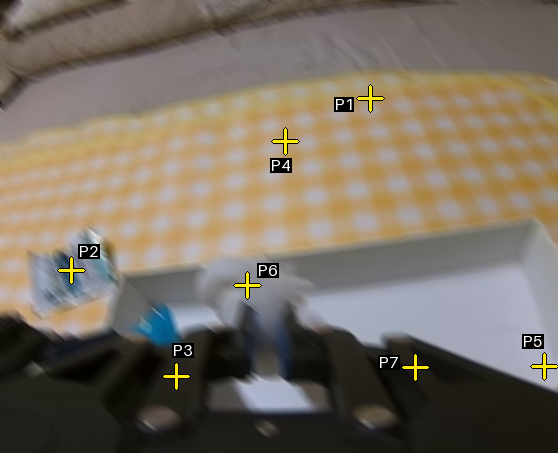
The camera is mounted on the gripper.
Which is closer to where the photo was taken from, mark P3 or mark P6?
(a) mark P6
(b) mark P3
(b)
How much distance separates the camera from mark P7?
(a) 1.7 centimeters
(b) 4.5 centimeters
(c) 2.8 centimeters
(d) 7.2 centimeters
(d)
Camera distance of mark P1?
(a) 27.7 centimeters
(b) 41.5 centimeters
(b)
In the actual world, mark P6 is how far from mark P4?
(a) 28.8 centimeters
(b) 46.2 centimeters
(a)
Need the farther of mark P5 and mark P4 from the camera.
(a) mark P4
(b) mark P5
(a)
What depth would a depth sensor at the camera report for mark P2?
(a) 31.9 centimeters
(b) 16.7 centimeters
(a)
